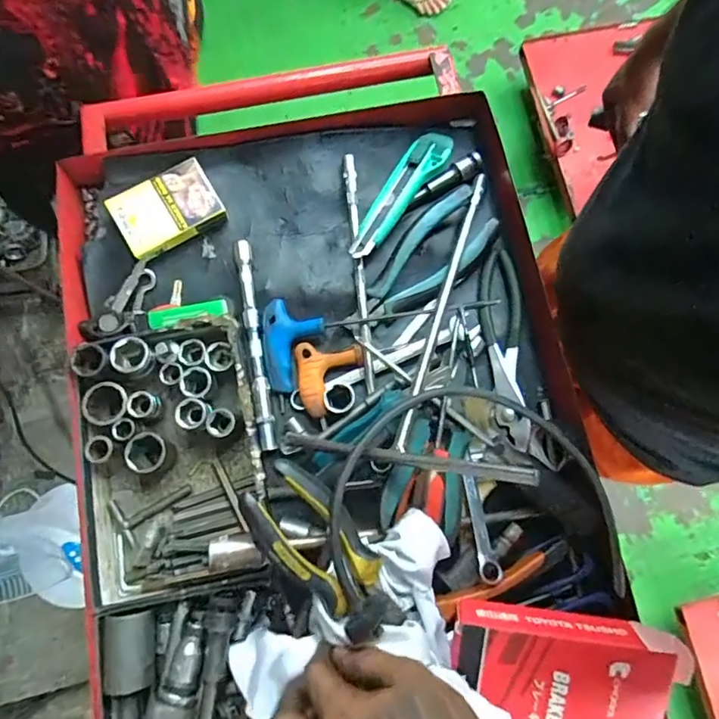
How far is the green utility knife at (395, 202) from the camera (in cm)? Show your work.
Opposite edges: (446, 134), (349, 252)
Actual span parallel to the image plane ≈ 14.2 cm
Span in pixels = √((446 - 349)² + (252 - 134)²) = 153 px
Focal length ≈ 510 px
Depth = focal length × actual span / span in pixels = 510 × 14.2 / 153 = 47.3 cm
